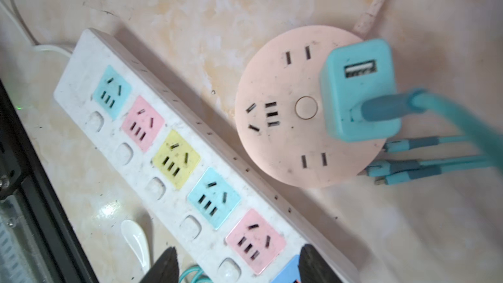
the depth move for the teal plug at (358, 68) to reach the round pink socket hub, relative to the camera, is farther
Horizontally, the round pink socket hub falls on this side of the gripper in the photo: right
In the image, the sideways direction toward the teal plug for the gripper is right.
The vertical direction in the picture that takes the teal plug to the round pink socket hub is down.
